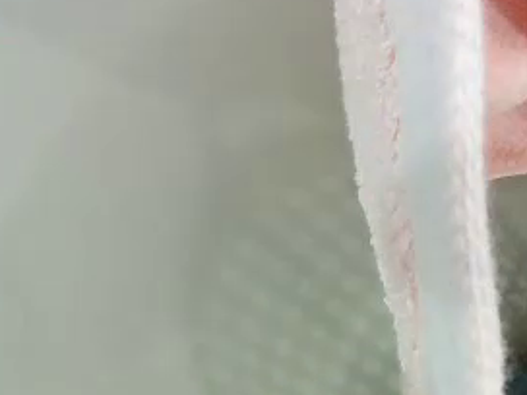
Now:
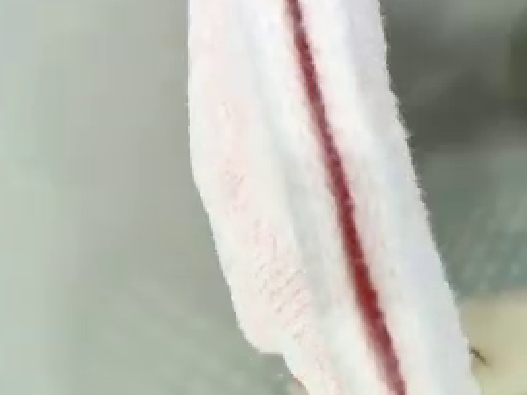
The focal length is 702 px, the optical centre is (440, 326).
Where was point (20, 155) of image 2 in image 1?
[142, 81]
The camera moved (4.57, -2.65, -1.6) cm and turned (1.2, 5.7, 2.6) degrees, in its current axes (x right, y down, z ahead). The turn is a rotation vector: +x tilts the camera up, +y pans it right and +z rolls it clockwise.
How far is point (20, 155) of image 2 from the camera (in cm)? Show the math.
In image 1: (142, 81)
Lens distortion: too large to triangulate
Estimated depth ≈ 42.0 cm
